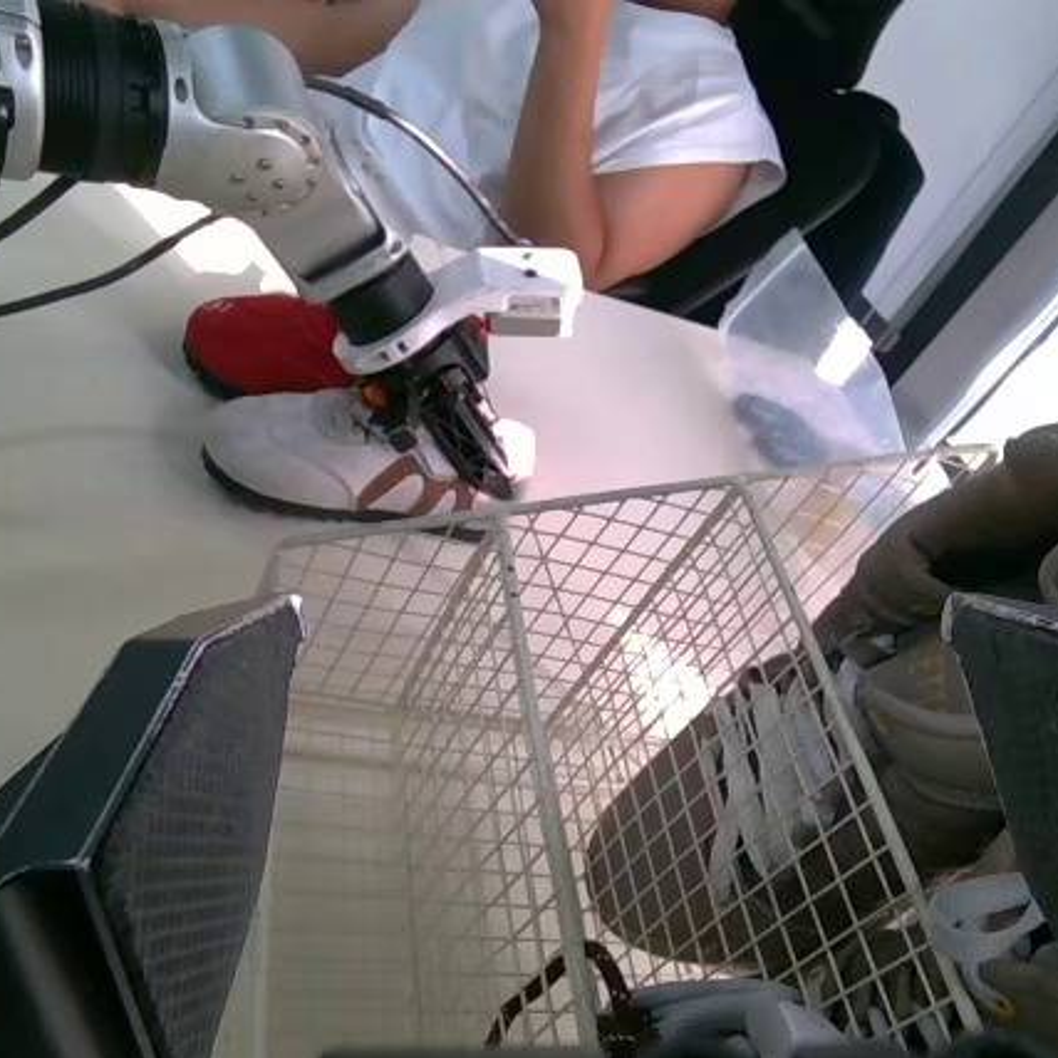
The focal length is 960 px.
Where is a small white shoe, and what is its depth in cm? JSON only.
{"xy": [298, 452], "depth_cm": 43.3}
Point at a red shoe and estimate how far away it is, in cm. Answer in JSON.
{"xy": [258, 345], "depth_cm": 47.4}
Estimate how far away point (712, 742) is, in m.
0.311
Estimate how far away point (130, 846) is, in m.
0.062
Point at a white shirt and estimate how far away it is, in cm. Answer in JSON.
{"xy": [677, 100], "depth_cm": 92.5}
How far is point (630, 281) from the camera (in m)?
0.983
